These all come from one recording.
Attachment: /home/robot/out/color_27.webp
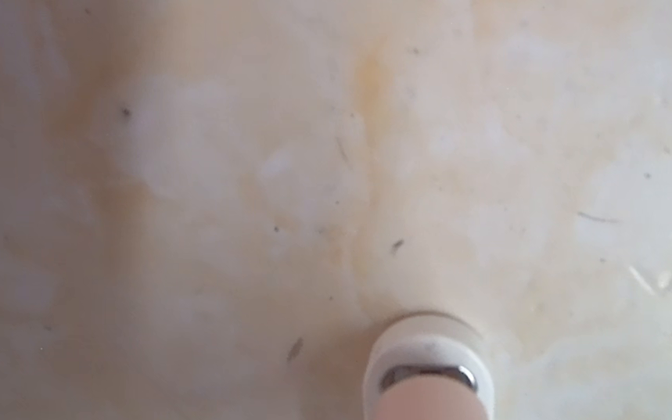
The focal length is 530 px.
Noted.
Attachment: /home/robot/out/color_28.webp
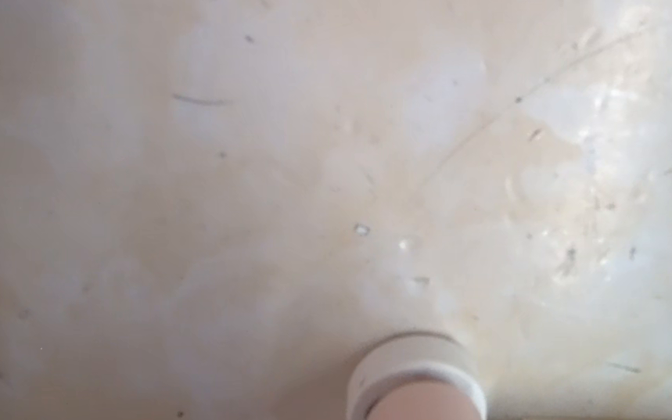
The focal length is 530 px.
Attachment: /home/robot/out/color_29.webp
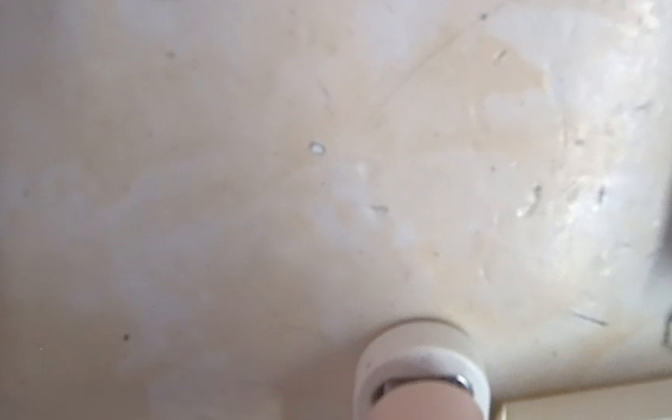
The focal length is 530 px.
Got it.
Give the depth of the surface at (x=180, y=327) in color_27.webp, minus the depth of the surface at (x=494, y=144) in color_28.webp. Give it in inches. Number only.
1.6

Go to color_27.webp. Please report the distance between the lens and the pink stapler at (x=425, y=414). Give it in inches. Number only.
3.4

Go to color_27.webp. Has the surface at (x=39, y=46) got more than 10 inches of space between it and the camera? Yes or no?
no

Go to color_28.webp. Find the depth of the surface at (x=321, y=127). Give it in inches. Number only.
3.3

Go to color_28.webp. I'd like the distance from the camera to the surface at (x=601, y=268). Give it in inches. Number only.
3.8

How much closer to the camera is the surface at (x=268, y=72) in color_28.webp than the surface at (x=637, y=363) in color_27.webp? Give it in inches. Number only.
0.9

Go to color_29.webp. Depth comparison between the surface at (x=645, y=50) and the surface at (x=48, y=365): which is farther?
surface at (x=48, y=365)

